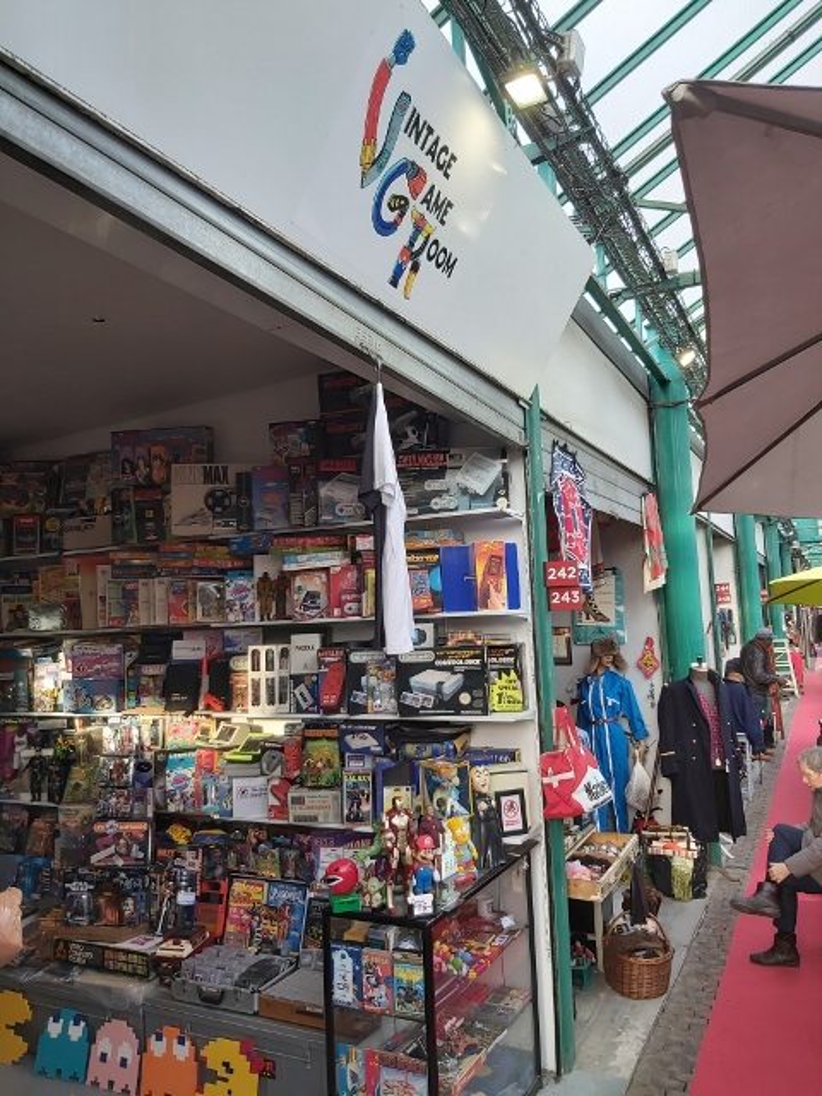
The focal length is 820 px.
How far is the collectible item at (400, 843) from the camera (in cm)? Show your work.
Edge pixels: (399, 796), (402, 888)
True size ≈ 30.4 cm
Size in the image = √((402 - 399)² + (888 - 796)²) = 92 px
Depth = focal length · true size / size in the image = 820 · 30.4 / 92 = 271.0 cm
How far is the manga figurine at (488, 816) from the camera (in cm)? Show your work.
Edge pixels: (476, 763), (491, 868)
True size ≈ 39.2 cm
Size in the image = √((491 - 476)² + (868 - 763)²) = 106 px
Depth = focal length · true size / size in the image = 820 · 39.2 / 106 = 303.2 cm
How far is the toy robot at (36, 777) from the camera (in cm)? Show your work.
Edge pixels: (36, 752), (39, 802)
True size ≈ 26.1 cm
Size in the image = √((39 - 36)² + (802 - 752)²) = 50 px
Depth = focal length · true size / size in the image = 820 · 26.1 / 50 = 428.0 cm
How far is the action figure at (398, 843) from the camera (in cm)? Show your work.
Edge pixels: (398, 796), (398, 886)
True size ≈ 29.5 cm
Size in the image = 886 - 796 = 90 px
Depth = focal length · true size / size in the image = 820 · 29.5 / 90 = 268.8 cm
